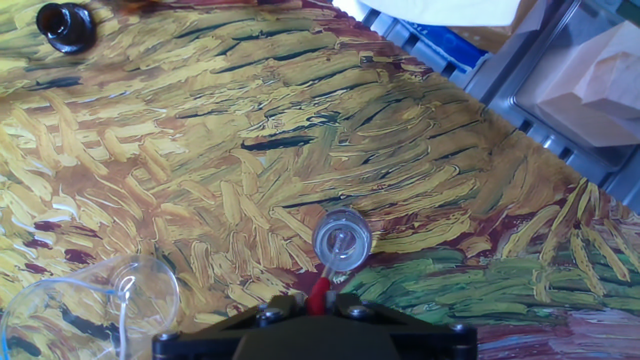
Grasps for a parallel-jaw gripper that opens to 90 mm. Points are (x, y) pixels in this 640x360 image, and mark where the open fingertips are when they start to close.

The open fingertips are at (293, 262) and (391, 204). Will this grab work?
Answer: Yes

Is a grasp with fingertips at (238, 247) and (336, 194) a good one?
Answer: No

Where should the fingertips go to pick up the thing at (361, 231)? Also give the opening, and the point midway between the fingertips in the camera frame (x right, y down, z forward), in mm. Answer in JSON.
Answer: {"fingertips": [[300, 231], [382, 243]], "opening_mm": 64, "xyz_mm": [14, 48, 350]}

